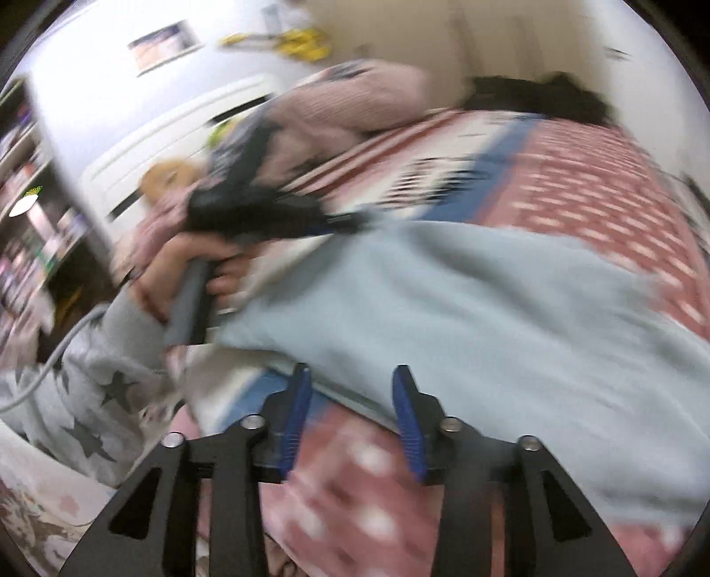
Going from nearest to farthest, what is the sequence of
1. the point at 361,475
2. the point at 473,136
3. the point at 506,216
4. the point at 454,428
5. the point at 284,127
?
1. the point at 454,428
2. the point at 361,475
3. the point at 506,216
4. the point at 473,136
5. the point at 284,127

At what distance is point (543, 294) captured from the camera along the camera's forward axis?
147 mm

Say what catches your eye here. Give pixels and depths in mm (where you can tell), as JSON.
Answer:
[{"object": "pink quilt", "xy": [351, 102], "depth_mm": 722}, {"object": "star-printed sleeve", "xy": [102, 369]}, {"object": "pants", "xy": [466, 311], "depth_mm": 170}]

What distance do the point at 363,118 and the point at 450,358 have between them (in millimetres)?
898

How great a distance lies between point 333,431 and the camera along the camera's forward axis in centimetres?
16.6

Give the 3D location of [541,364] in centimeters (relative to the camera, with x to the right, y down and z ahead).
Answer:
(11.2, 3.7, 12.8)

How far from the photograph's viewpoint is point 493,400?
12.9 cm

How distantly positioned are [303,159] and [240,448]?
0.840 m

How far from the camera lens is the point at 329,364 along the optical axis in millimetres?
186

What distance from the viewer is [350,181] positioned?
515mm

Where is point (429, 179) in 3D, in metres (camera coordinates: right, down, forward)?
(0.131, -0.200, 0.402)

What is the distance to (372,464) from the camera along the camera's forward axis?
0.141 m

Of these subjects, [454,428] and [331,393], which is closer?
[454,428]

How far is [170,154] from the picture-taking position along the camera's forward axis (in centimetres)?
116.2

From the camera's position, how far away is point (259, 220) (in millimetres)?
206

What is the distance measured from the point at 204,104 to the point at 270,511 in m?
1.950

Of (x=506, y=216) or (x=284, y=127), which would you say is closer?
(x=506, y=216)

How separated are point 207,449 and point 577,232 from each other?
1.066 feet
